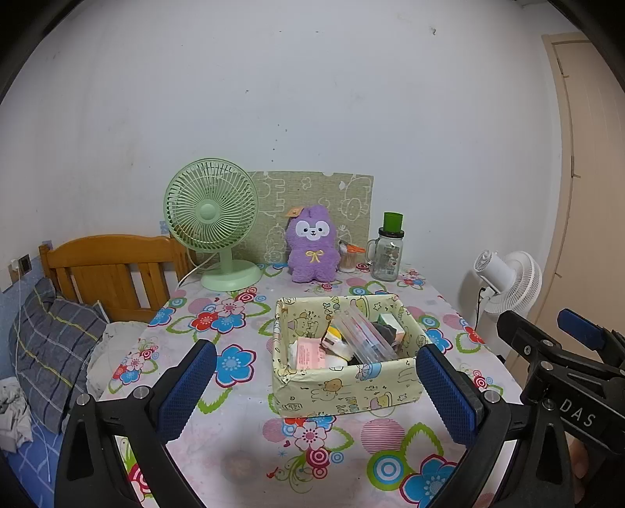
Operator: 20 centimetres wide hole, the purple plush animal pass or not
True or false?
Robot: True.
Operator: Find the distance between the green lid @ (392,222) and the pale yellow cartoon-print box @ (343,387). Use centimeters.
Robot: Best guess: 47 centimetres.
Operator: The green lid is how far from the camera in centimeters?
Robot: Around 60 centimetres.
Operator: Which lies at the greater depth: the wooden headboard or the green desk fan?
Robot: The wooden headboard is the farther one.
Operator: Guess how far the pale yellow cartoon-print box is from the lens. Use centimeters.
Robot: About 24 centimetres.
Operator: What's the z-distance of the small swab pot from the camera in centimeters?
Robot: 69 centimetres from the camera.
